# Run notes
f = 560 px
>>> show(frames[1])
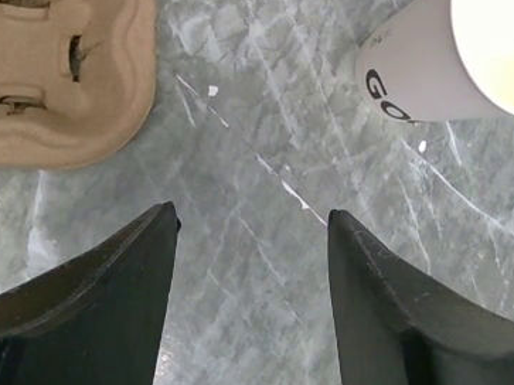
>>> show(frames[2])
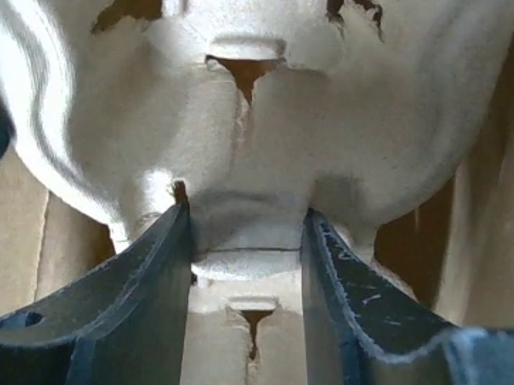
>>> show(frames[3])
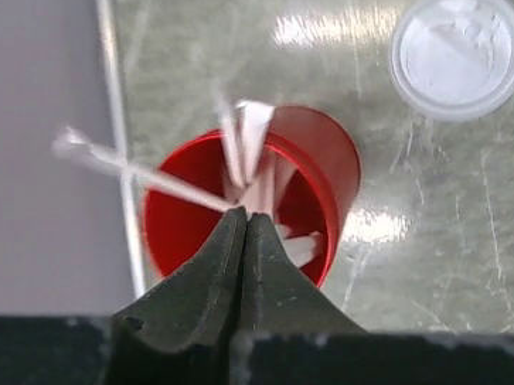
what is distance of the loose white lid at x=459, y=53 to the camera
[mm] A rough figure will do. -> 380mm
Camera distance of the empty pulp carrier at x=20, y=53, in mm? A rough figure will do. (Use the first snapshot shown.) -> 248mm
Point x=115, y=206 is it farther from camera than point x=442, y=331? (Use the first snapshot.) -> yep
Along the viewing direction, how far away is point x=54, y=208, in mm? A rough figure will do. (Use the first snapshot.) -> 279mm
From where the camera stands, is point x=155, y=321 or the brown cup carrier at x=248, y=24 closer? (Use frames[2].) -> point x=155, y=321
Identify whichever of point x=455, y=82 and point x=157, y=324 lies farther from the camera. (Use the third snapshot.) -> point x=455, y=82
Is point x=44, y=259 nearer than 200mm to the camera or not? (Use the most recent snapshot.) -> nope
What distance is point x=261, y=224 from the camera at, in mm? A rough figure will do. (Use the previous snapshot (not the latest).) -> 143mm
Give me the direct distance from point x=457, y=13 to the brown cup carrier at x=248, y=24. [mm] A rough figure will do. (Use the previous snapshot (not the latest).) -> 49mm
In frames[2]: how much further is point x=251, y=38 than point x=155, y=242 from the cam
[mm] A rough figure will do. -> 20mm
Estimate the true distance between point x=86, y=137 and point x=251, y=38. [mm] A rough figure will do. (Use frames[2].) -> 46mm
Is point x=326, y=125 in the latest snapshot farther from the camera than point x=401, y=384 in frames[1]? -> yep
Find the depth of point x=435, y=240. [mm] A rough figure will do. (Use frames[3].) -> 421mm
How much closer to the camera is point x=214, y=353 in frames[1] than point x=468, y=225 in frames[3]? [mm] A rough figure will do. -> 106mm
